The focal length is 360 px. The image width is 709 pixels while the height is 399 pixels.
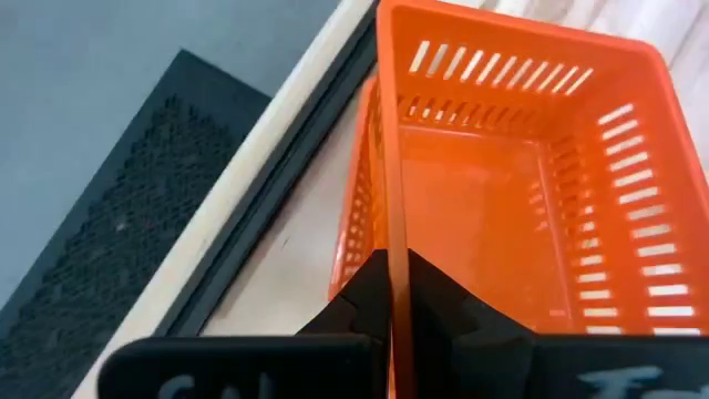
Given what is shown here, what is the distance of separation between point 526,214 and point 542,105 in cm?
5.3

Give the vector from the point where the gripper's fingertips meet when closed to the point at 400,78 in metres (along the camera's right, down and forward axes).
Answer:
(0.008, -0.073, 0.044)

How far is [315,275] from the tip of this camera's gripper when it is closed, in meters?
0.140

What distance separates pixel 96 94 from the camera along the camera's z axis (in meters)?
1.015

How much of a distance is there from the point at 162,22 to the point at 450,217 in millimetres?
1190

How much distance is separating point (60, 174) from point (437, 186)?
1183 mm

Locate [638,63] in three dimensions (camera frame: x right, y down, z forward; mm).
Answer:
(113, -56, 143)

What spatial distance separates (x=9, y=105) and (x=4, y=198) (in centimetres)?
27.3

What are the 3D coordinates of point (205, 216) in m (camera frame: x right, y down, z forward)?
(-0.102, 0.009, 0.239)

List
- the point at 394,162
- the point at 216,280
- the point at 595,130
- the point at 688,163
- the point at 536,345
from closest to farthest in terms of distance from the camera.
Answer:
the point at 536,345, the point at 394,162, the point at 688,163, the point at 595,130, the point at 216,280

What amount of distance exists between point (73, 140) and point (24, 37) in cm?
35.9

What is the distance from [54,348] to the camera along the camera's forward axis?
81.6 centimetres

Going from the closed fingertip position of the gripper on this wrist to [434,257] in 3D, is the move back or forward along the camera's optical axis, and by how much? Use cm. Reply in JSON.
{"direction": "forward", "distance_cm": 5.5}

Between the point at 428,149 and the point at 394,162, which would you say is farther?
the point at 428,149

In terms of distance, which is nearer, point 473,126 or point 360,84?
point 473,126

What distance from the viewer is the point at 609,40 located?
0.456 ft

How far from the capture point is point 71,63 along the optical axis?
1.032m

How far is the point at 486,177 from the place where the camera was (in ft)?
0.590

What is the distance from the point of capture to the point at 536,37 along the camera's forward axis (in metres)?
0.135

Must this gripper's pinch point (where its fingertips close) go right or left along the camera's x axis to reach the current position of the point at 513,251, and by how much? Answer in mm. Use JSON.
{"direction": "right", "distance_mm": 64}

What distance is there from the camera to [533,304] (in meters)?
0.166

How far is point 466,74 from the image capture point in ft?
0.502

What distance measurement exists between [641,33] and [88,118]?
4.036ft

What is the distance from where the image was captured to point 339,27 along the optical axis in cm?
25.1

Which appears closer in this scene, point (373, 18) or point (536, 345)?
point (536, 345)

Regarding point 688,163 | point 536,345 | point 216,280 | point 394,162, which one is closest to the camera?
point 536,345

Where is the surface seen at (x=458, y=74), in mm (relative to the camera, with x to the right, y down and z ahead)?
(43, -55, 153)
